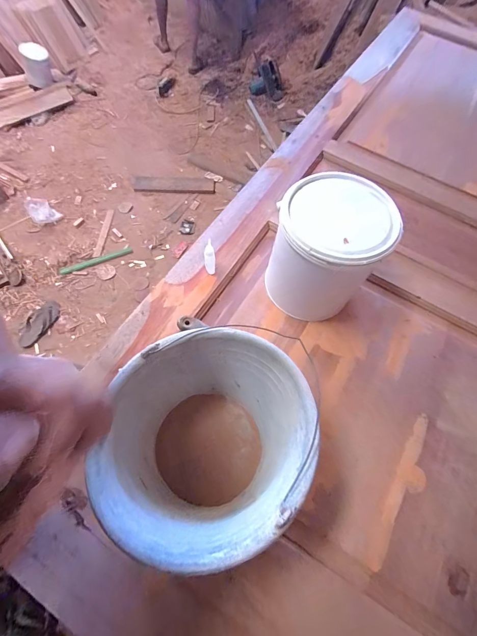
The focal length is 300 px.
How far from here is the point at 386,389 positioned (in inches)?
20.79

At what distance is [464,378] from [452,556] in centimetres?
28.8

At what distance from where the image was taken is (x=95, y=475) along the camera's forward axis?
0.30 metres

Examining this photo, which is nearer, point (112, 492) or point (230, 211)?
point (112, 492)

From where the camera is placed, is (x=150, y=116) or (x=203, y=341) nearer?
(x=203, y=341)

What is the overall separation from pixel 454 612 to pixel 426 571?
0.05 m

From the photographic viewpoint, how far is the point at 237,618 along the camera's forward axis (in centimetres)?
38.5

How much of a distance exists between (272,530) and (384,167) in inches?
33.83

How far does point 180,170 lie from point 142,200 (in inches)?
14.94

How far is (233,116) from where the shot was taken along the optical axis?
2345 millimetres

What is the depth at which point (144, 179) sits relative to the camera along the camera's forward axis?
2026 mm

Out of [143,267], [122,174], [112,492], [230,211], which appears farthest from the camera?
[122,174]

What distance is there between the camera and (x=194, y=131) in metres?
2.25

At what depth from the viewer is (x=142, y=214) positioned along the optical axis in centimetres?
187.5

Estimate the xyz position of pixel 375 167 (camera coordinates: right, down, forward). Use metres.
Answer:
(0.363, -0.400, 0.784)

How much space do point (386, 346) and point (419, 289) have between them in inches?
6.19

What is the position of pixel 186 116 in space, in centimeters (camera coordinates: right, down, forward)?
(-40.6, -157.8, 231.9)

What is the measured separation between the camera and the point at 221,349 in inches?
16.00

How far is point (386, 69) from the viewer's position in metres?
1.03

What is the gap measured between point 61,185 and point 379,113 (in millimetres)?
2009

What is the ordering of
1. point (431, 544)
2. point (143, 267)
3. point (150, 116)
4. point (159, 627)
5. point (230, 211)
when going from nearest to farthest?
point (159, 627)
point (431, 544)
point (230, 211)
point (143, 267)
point (150, 116)

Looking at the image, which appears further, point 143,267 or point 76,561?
point 143,267

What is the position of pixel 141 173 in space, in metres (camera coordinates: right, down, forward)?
(-0.671, -1.007, 2.052)
